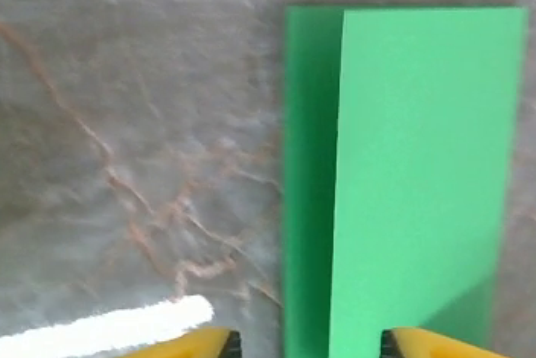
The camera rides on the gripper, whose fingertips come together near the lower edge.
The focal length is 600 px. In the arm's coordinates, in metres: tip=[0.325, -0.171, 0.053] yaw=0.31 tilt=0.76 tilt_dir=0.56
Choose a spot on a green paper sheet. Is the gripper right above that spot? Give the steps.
Green paper sheet: pixel (398, 93)
Where the gripper would land: (168, 257)
Offset right in the image ≈ 0.060 m
Offset up in the image ≈ 0.028 m
Image right, in the arm's axes = (cos(yaw), sin(yaw)) = (cos(0.31), sin(0.31)) = (0.952, 0.305)
Image up, in the arm's axes = (-sin(yaw), cos(yaw)) = (-0.305, 0.952)
Move = offset right × image right + offset up × image up = 0.060 × (0.952, 0.305) + 0.028 × (-0.305, 0.952) = (0.049, 0.045) m
Goal = tip + move = (0.325, -0.171) + (0.049, 0.045) = (0.374, -0.126) m
Length of the move = √(0.049² + 0.045²) = 0.067 m
Lined up (within 0.02 m)? 0.067 ≥ 0.02, so no
